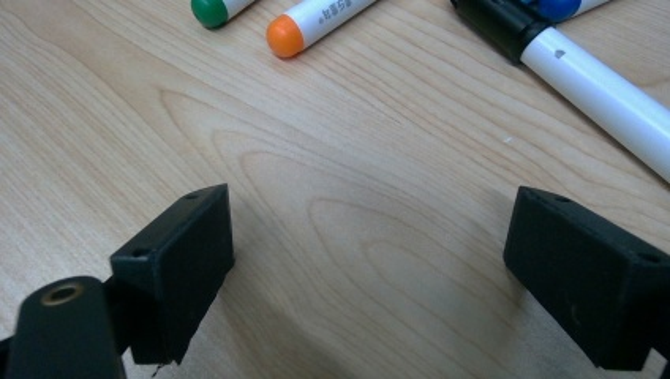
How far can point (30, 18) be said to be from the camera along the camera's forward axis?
15.2 cm

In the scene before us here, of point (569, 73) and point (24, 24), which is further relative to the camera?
point (24, 24)

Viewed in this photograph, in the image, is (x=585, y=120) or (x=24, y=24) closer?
(x=585, y=120)

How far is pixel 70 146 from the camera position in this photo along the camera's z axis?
0.12 metres

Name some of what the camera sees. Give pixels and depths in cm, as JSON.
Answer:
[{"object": "orange marker", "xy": [312, 24], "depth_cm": 13.2}]

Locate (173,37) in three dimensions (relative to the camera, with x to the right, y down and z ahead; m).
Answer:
(-0.069, -0.065, 0.147)

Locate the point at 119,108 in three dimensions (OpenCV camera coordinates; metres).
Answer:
(-0.081, -0.030, 0.129)

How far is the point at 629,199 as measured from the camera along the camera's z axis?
0.11m

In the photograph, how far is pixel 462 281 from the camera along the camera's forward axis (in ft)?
0.32

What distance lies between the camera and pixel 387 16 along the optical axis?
0.15 m

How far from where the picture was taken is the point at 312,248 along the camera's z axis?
10.3cm

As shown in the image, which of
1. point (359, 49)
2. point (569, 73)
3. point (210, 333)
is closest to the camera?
point (210, 333)

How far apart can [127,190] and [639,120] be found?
0.548 feet

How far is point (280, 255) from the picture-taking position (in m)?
0.10

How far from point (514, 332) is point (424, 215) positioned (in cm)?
4.0

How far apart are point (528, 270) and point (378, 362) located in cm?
4.4

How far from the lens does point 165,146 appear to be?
0.395 feet

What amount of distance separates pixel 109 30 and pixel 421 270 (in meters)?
0.16
